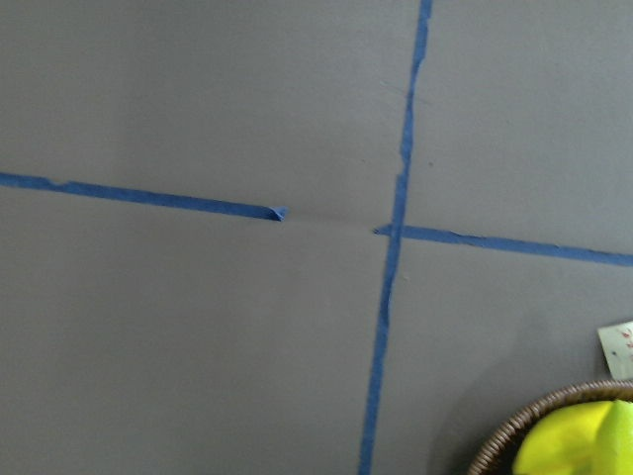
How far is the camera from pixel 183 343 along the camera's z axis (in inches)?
13.72

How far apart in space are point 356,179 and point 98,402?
260 millimetres

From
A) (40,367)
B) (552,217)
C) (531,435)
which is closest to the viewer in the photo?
(531,435)

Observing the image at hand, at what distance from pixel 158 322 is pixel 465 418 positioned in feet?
0.819

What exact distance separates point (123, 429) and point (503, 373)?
29.7 cm

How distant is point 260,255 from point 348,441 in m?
0.159

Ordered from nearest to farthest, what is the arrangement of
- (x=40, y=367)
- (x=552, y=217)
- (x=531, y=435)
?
(x=531, y=435) < (x=40, y=367) < (x=552, y=217)

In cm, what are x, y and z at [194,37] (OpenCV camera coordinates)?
(-9.8, -15.7, 36.2)

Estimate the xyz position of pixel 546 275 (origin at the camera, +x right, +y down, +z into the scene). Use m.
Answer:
(0.185, 0.032, 0.370)

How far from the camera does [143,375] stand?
34.6 centimetres

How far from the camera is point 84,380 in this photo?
343mm

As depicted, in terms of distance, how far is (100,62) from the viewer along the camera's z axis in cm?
35.6

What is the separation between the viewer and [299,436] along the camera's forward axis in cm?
35.0

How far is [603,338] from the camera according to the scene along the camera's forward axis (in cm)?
36.8

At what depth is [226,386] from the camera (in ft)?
1.145

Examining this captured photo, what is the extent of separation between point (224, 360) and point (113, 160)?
0.577 feet

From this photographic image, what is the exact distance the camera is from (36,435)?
338 millimetres

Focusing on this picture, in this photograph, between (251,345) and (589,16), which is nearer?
(251,345)

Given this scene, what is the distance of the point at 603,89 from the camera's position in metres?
0.382

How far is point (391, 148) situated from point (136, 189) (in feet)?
0.661

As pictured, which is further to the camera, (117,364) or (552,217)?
(552,217)

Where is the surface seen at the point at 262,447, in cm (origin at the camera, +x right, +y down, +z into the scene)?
(-4.2, 16.1, 34.8)

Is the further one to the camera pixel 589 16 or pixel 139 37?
pixel 589 16
